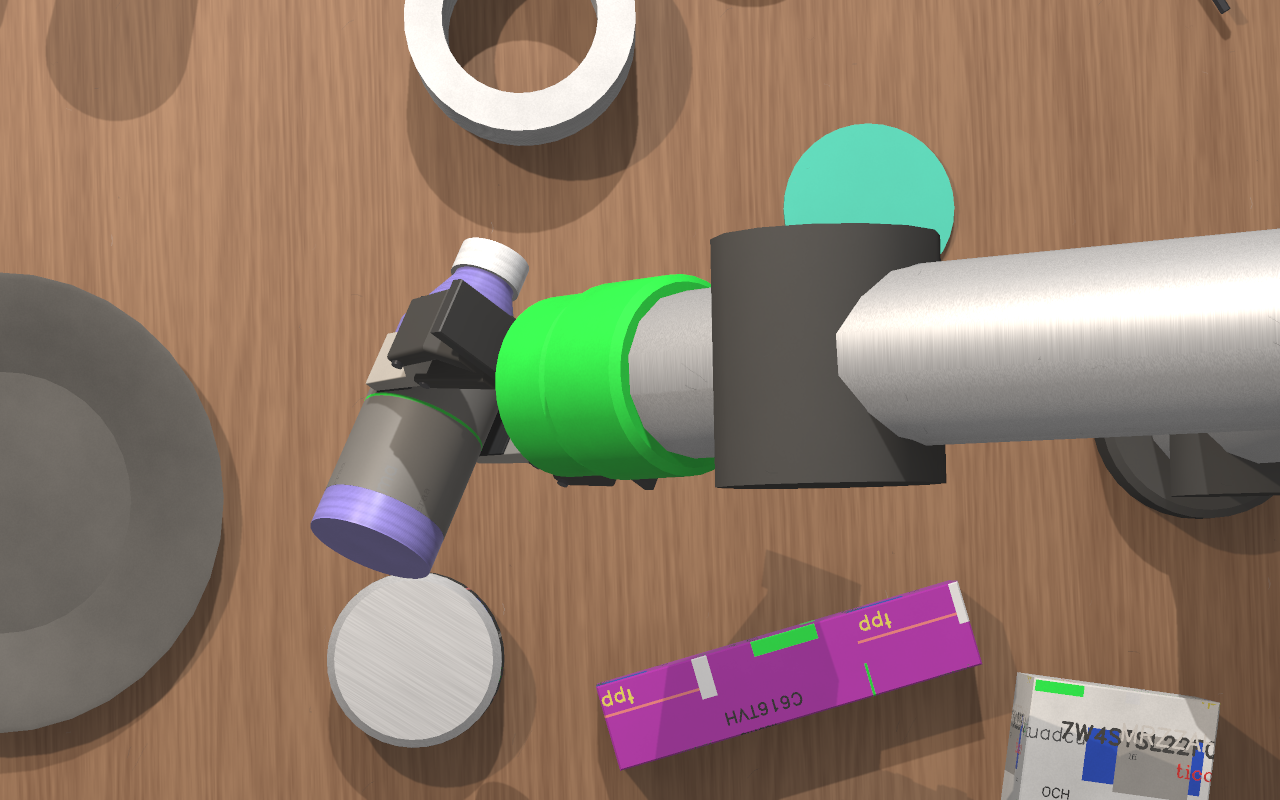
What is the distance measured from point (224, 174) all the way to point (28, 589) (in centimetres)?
22.8

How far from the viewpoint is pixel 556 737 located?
4.342 feet

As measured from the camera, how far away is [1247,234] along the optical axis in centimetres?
81.4

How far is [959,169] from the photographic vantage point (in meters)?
1.341

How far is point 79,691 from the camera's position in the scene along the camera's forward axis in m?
1.307

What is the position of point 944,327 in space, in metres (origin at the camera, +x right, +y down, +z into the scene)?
(0.098, -0.023, 0.856)

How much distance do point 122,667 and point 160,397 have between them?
0.134 meters

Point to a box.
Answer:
[788,674]

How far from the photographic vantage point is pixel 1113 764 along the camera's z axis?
1266mm

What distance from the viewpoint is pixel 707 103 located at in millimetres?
1342

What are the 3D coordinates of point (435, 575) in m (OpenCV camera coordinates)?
(-0.099, 0.085, 1.297)

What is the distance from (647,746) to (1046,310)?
0.510 m

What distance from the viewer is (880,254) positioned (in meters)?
0.888

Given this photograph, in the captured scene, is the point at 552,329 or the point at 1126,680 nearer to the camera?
the point at 552,329

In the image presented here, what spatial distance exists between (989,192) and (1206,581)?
22.2 centimetres

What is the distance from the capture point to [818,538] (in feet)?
4.362

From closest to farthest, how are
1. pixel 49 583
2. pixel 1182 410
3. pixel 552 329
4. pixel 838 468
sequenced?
pixel 1182 410 < pixel 838 468 < pixel 552 329 < pixel 49 583
